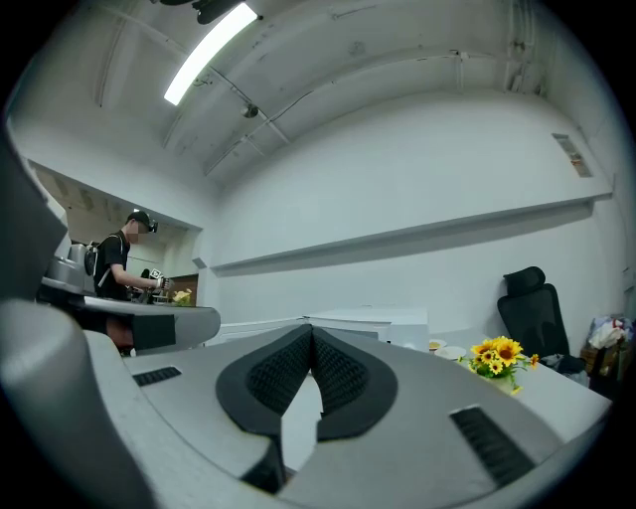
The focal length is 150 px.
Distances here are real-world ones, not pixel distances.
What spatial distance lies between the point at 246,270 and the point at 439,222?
2053 mm

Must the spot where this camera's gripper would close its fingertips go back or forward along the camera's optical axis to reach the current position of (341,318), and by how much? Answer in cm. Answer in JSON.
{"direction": "forward", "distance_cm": 38.4}

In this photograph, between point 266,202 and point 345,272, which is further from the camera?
point 266,202

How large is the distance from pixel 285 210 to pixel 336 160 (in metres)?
0.72

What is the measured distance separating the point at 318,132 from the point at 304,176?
2.324 ft

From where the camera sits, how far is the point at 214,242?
7.437 ft

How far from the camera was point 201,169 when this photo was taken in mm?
2198

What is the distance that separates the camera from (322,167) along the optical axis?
1.40m

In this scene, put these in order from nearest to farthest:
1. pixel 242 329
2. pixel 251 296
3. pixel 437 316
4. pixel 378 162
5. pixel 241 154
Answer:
pixel 242 329, pixel 437 316, pixel 378 162, pixel 251 296, pixel 241 154

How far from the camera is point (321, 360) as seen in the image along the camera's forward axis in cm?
8.8

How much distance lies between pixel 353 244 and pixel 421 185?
69.5cm

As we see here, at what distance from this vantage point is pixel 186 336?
6.6cm

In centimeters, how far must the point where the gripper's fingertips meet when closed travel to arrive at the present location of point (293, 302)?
137.4

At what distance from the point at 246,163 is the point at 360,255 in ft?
7.86

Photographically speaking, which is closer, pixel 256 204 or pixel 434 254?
pixel 434 254

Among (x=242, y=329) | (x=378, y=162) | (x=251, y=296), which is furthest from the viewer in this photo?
(x=251, y=296)

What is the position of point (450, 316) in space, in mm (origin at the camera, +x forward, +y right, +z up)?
(764, 910, -433)

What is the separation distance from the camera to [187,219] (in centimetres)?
196.2

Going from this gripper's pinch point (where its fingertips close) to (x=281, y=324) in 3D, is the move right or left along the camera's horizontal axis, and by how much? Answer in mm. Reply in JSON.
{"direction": "left", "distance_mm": 115}

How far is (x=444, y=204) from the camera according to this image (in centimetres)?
80.5

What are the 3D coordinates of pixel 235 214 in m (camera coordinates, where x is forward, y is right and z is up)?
(2.067, -1.232, 0.585)

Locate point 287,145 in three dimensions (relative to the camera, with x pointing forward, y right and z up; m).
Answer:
(1.817, -0.402, 1.505)

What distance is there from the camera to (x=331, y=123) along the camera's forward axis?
150.7 centimetres

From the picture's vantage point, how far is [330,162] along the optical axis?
4.465 feet

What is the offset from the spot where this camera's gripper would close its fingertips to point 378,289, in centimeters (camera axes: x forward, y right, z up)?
(95.3, 47.1, -22.5)

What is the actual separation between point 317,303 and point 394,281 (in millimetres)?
662
